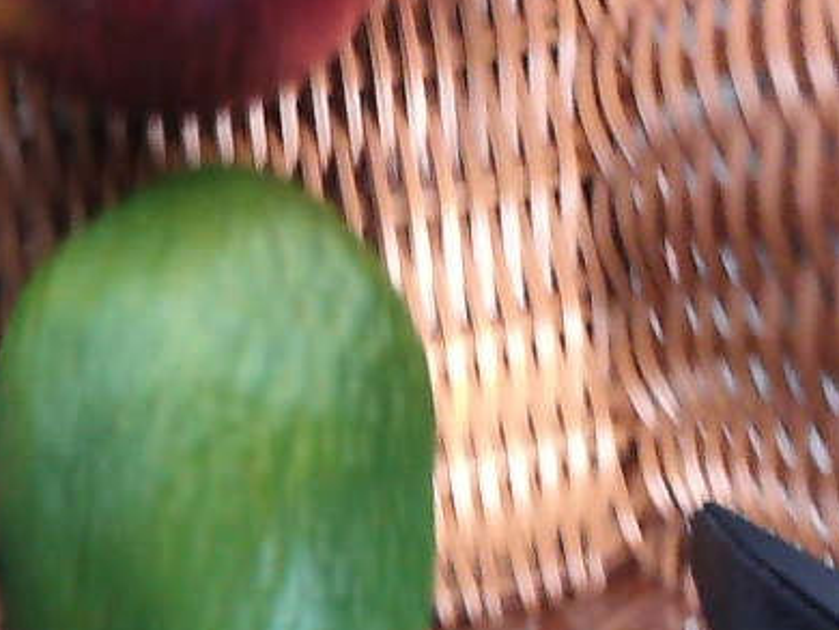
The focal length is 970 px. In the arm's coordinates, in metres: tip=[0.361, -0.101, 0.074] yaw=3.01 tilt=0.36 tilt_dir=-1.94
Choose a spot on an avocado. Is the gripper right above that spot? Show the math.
Avocado: pixel (211, 484)
Going straight down, the gripper lands at: (342, 536)
Error right in the image ≈ -0.015 m
Error up in the image ≈ 0.010 m
Image right, in the arm's axes = (cos(yaw), sin(yaw)) = (cos(3.01), sin(3.01)) = (-0.991, 0.131)
Image up, in the arm's axes = (-sin(yaw), cos(yaw)) = (-0.131, -0.991)
Move = error right * image right + error up * image up = -0.015 * (-0.991, 0.131) + 0.010 * (-0.131, -0.991) = (0.014, -0.012) m
New position = tip + move = (0.361, -0.101) + (0.014, -0.012) = (0.375, -0.113) m
Length of the move = sqrt(0.014^2 + (-0.012)^2) = 0.018 m
Lined up (within 0.02 m)? 0.018 < 0.02, so yes
